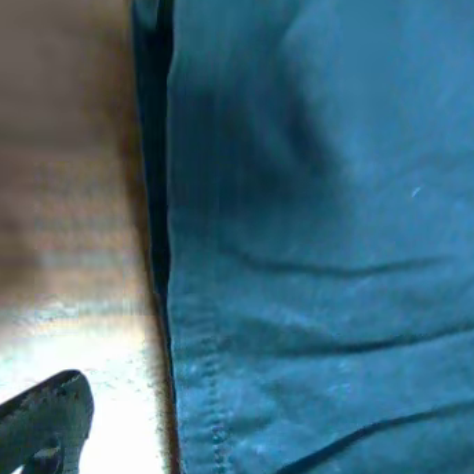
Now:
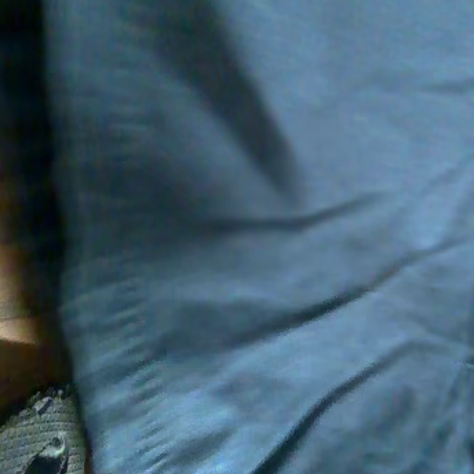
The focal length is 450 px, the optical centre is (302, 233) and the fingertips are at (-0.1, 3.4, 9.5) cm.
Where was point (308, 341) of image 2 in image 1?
[354, 371]
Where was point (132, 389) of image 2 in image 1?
[204, 366]
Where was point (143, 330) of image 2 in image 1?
[215, 329]
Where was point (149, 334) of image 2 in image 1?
[219, 333]
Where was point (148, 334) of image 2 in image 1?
[218, 332]
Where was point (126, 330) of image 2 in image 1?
[204, 326]
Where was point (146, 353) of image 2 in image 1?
[215, 345]
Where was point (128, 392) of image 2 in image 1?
[201, 367]
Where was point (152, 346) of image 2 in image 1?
[218, 341]
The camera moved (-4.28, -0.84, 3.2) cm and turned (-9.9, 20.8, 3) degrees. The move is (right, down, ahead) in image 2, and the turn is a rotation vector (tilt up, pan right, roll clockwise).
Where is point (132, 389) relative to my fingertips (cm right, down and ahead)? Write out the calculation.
Match in image 1: (204, 366)
Lens distortion: small
Corrected for the turn = (204, 366) rotated by (9.9, -20.8, -3) degrees = (23, 308)
Shift in x = 23 - 132 = -109 px
Pixels from centre = 23 - 302 = -279 px
Depth = (focal length × move right - pixels from centre × move ahead) / shift = (450 × (-4.28) - (-279) × 3.2) / (-109) = (-1926 - (-892.8)) / (-109) = -1033.2 / (-109) = 9.5 cm
Right of the camera = (x - centre x) × depth / focal length = (132 - 302) × 9.5 / 450 = -3.6 cm
Down from the camera = (y - centre y) × depth / focal length = (389 - 233) × 9.5 / 450 = 3.3 cm
Offset = (right, down, depth) - fingertips = (-3.6, 3.3, 9.5) - (-0.1, 3.4, 9.5) = (-3.5, -0.1, 0.0) cm
Between the fingers? maybe
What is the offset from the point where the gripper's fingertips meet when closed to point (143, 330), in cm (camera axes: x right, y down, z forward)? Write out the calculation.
Match in image 1: (215, 329)
Lens distortion: small
Corrected for the turn = (215, 329) rotated by (9.9, -20.8, -3) degrees = (32, 267)
Shift in x = 32 - 143 = -111 px
Pixels from centre = 32 - 302 = -270 px
Depth = (focal length × move right - pixels from centre × move ahead) / shift = (450 × (-4.28) - (-270) × 3.2) / (-111) = (-1926 - (-864)) / (-111) = -1062 / (-111) = 9.6 cm
Right of the camera = (x - centre x) × depth / focal length = (143 - 302) × 9.6 / 450 = -3.4 cm
Down from the camera = (y - centre y) × depth / focal length = (330 - 233) × 9.6 / 450 = 2.1 cm
Offset = (right, down, depth) - fingertips = (-3.4, 2.1, 9.6) - (-0.1, 3.4, 9.5) = (-3.3, -1.3, 0.1) cm
Between the fingers? maybe
